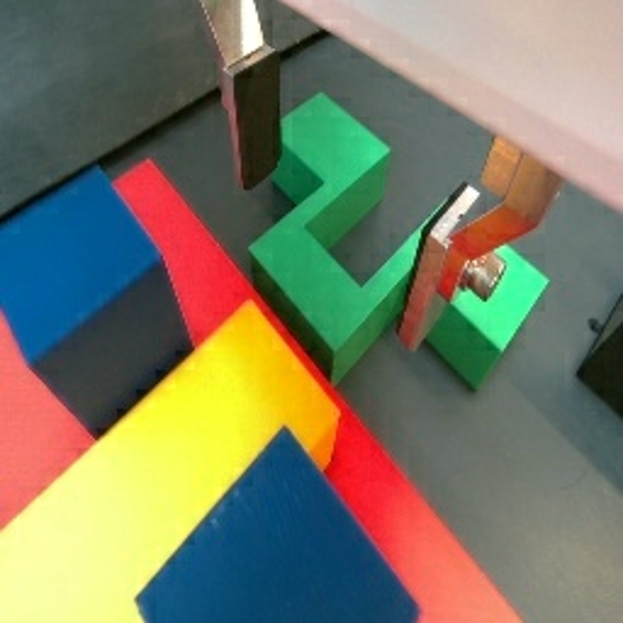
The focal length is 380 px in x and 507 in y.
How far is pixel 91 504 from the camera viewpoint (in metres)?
0.086

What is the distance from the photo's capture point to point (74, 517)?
3.35 inches

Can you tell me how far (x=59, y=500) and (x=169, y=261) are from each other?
0.271ft

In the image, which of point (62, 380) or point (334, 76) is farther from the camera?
point (334, 76)

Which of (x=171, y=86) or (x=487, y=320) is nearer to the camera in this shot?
(x=487, y=320)

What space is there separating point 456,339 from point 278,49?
0.769 ft

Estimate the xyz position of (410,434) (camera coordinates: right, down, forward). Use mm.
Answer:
(50, 43, 181)

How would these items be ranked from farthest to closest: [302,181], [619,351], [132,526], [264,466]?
[302,181] → [619,351] → [132,526] → [264,466]

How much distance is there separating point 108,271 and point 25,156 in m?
0.208

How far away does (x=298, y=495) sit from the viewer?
62 mm

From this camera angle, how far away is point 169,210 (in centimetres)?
16.6

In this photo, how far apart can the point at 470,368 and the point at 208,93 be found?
24.4 cm

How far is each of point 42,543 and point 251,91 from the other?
0.434 feet

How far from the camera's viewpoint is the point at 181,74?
10.77 inches

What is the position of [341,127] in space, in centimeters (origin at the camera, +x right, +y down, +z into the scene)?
(2.3, -8.6, 23.5)

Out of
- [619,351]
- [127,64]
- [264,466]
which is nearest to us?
[264,466]

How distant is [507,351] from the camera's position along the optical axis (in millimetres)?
202

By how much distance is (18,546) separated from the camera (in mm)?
82

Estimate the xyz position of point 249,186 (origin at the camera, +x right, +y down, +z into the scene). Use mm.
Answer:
(-25, -43, 172)

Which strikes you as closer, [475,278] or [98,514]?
[98,514]

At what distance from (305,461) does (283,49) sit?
1.020 ft

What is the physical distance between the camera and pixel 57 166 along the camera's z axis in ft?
0.786

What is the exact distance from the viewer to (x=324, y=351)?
0.173 m
